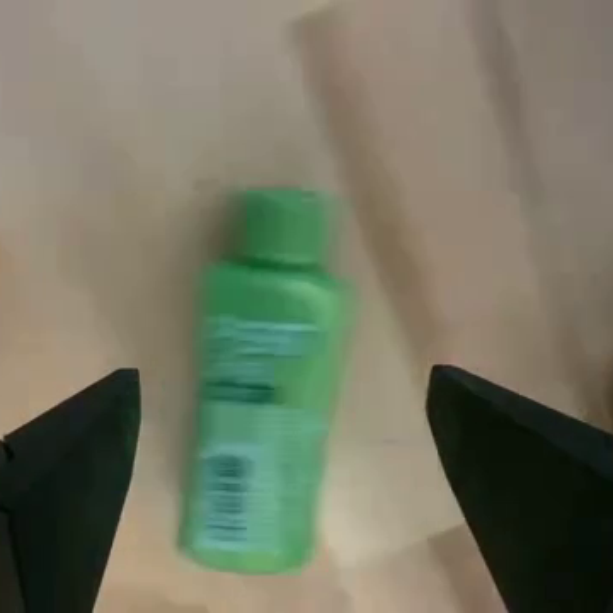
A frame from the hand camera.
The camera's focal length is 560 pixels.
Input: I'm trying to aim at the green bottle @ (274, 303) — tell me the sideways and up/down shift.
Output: left: 0 cm / up: 1 cm
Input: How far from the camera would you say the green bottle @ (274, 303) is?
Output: 13 cm
